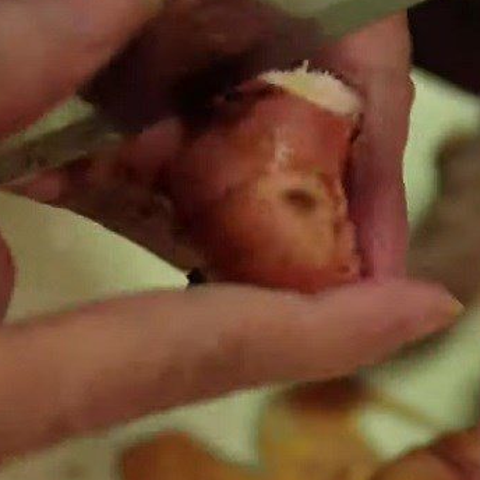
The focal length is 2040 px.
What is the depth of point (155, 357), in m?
0.230
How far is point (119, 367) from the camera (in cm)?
22.8
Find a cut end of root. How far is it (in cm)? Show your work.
Position in the image: (317, 90)
Edges: (260, 74), (362, 106)
Apparent size = sqrt((362 - 260)^2 + (106 - 74)^2) = 107 px
Physical size ≈ 1.4 cm
Distance = focal length * physical size / apparent size = 2040 * 1.4 / 107 = 26.7 cm
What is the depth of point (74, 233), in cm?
35.4
